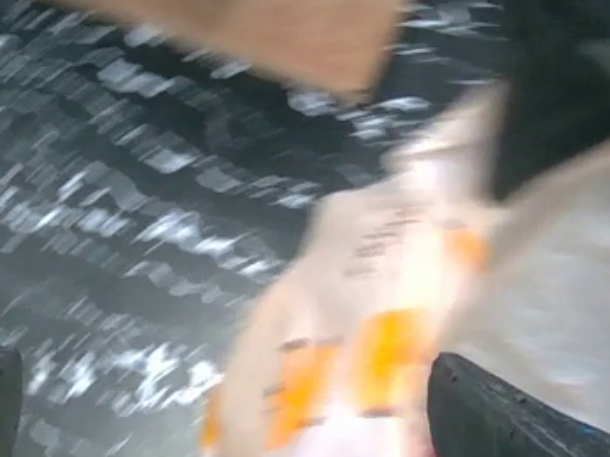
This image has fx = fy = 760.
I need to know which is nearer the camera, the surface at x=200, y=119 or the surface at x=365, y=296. the surface at x=365, y=296
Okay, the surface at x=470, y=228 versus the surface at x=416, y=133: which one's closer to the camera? the surface at x=470, y=228
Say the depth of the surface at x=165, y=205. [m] ~0.566 m
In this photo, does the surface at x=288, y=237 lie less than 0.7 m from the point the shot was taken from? yes
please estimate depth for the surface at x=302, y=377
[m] ~0.361 m
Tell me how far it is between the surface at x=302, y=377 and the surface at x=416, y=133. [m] ~0.308 m
